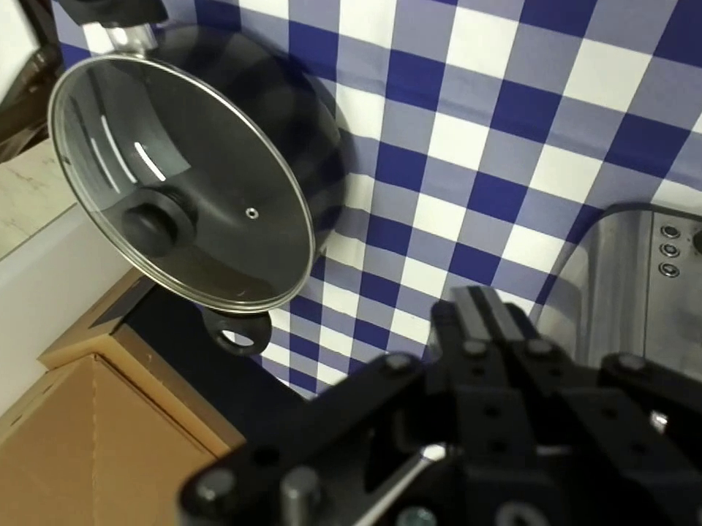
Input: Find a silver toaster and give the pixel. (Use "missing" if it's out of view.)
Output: (681, 321)
